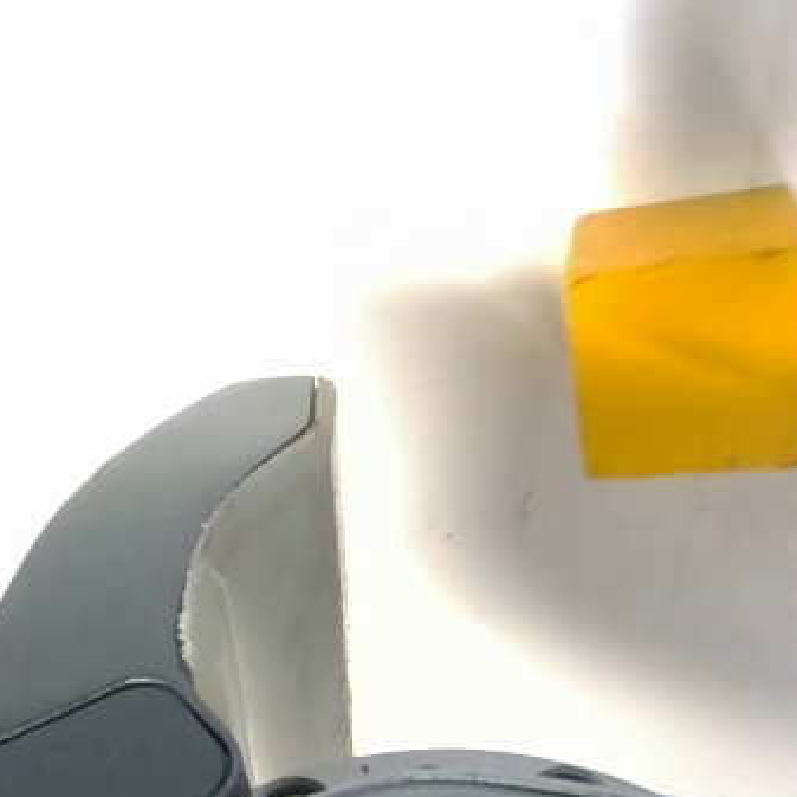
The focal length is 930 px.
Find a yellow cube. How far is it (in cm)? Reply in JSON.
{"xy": [694, 296], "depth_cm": 15.4}
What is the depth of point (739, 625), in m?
0.225
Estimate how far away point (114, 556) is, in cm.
8.6
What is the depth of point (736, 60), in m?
0.168
